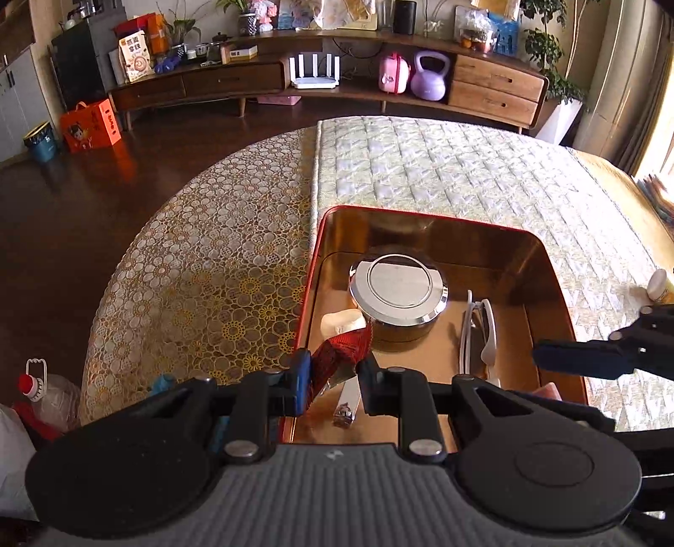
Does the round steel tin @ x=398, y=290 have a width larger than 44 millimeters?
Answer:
Yes
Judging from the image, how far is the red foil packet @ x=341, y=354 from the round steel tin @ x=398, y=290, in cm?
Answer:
Roughly 9.6 centimeters
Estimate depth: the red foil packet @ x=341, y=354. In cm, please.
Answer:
Roughly 14.4 centimeters
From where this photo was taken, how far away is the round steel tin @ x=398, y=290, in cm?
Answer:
Roughly 22.6 centimeters
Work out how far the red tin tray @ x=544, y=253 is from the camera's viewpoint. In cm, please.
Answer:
Roughly 21.2 centimeters
